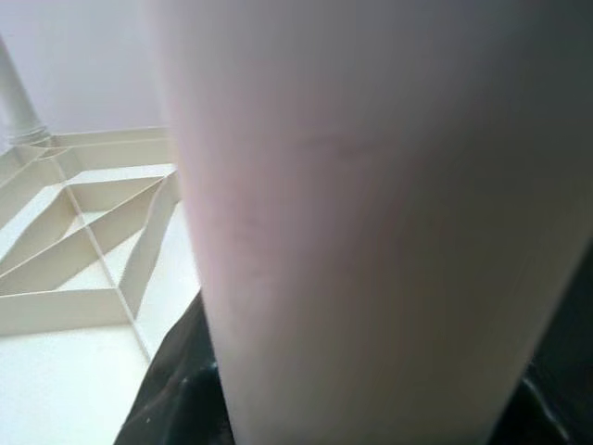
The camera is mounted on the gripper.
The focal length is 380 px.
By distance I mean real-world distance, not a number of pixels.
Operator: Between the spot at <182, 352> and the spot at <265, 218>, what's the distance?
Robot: Estimated: 30 millimeters.
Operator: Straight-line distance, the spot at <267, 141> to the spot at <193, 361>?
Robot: Looks like 39 millimeters.
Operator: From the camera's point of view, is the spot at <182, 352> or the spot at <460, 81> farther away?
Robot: That's the spot at <182, 352>.
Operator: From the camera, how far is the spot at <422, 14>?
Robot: Estimated at 40 millimeters.
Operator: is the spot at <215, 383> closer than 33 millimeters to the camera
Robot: no
